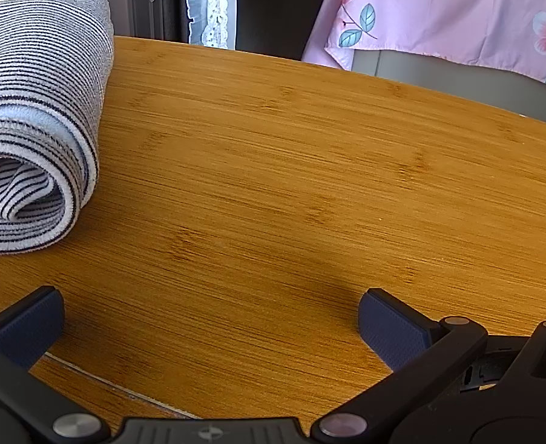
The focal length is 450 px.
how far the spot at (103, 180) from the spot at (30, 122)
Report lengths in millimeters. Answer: 64
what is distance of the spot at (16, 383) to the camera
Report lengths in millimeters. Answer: 61
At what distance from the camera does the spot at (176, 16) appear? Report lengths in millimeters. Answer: 695
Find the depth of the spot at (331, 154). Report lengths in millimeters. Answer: 236
